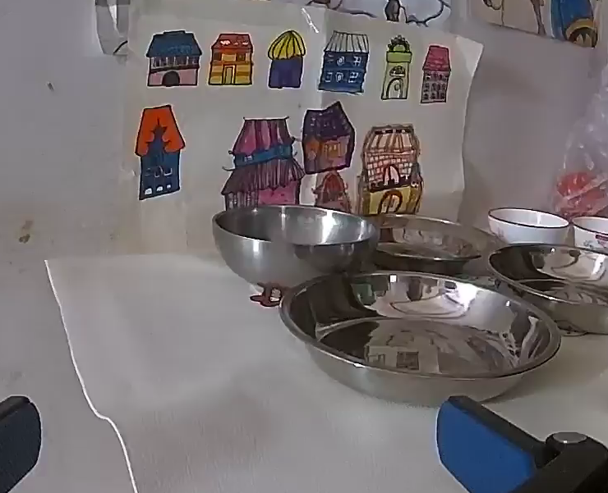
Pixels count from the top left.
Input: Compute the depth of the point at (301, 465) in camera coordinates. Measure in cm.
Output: ~25.1 centimetres
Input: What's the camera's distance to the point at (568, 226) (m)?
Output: ~0.581 metres
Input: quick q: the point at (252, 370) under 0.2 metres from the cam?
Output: nope
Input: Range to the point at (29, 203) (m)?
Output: ~0.477 metres
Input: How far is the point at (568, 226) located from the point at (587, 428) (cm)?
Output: ~33.9 centimetres
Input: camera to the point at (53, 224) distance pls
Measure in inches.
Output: ~19.3 inches
